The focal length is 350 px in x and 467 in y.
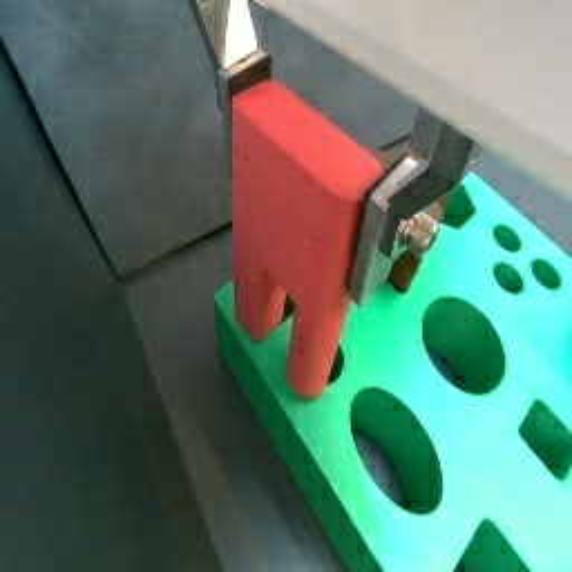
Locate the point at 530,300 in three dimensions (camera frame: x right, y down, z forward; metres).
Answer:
(0.171, 0.006, 0.236)

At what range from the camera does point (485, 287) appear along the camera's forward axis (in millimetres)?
238

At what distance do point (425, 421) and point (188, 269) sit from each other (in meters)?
0.19

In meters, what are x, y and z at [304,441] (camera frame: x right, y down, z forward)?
(0.013, 0.058, 0.178)

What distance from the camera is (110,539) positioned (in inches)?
4.60

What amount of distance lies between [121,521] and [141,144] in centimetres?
20.5

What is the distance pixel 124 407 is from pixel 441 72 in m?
0.17

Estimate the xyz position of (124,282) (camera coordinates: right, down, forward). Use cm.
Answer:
(-12.1, -0.3, 27.1)

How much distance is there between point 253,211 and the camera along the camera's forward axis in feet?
0.49

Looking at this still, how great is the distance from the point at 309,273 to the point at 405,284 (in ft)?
0.36

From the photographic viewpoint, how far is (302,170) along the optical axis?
0.12 metres

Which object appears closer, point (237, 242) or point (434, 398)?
point (237, 242)

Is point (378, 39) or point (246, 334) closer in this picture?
point (378, 39)

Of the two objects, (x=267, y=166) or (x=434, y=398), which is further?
(x=434, y=398)

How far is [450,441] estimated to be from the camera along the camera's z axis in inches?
7.31

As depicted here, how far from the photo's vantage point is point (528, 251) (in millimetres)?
257

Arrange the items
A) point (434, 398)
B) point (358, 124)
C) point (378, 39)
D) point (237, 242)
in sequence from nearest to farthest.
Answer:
point (378, 39)
point (237, 242)
point (434, 398)
point (358, 124)

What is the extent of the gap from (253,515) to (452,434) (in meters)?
0.12

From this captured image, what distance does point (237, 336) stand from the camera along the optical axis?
20.5 centimetres

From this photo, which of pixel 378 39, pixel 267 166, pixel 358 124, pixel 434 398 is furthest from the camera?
pixel 358 124

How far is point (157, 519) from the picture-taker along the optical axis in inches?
6.03

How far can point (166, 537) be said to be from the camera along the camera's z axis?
15.3cm

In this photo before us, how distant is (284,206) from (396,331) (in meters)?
0.12
